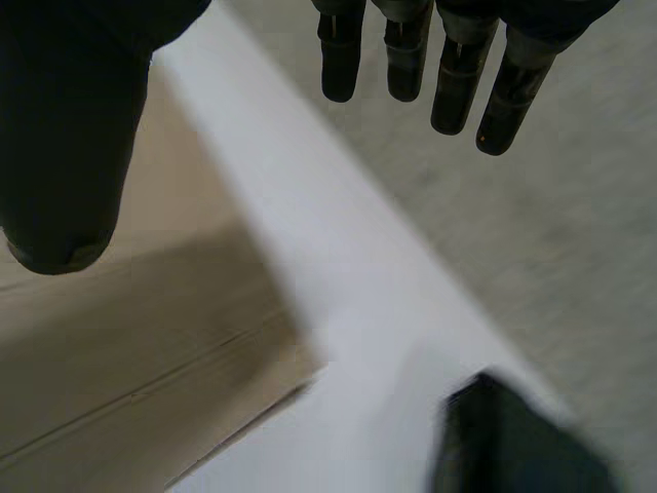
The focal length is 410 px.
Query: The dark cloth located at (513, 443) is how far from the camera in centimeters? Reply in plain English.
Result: Approximately 31 cm.
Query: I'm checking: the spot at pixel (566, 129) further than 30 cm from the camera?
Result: yes
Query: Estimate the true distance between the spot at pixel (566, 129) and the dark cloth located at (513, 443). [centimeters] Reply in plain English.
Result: I'd say 42 cm.
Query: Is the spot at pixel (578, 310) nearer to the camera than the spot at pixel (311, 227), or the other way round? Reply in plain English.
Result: The spot at pixel (311, 227), I think.
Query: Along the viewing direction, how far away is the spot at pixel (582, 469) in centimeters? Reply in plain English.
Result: It's 35 cm away.
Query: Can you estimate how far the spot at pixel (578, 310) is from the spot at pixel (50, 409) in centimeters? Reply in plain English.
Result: Approximately 63 cm.
